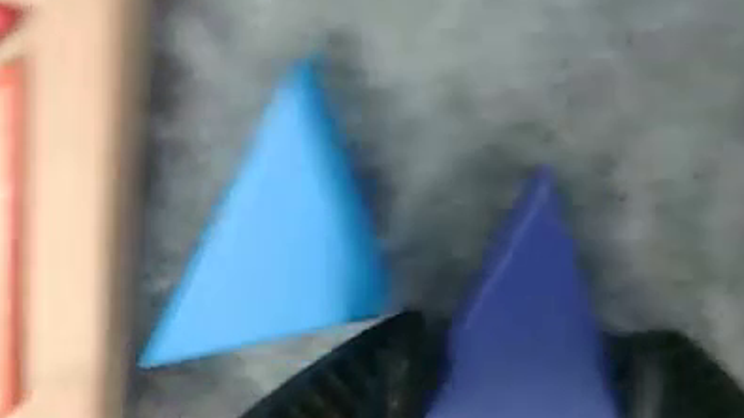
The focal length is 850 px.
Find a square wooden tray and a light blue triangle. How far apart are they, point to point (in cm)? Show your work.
Square wooden tray: pixel (93, 134), depth ≈ 9.8 cm
Light blue triangle: pixel (277, 255), depth ≈ 10.6 cm
Gap across the image ≈ 2.4 cm
Depth gap = 10.6 - 9.8 = 0.8 cm
Distance = sqrt(gap across the image^2 + depth gap^2) = sqrt(2.4^2 + 0.8^2) = 2.5 cm
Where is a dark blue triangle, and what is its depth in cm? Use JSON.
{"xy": [530, 407], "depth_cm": 11.4}
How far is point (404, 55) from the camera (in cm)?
10.3
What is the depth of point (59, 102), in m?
0.097
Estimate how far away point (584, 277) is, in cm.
11.4
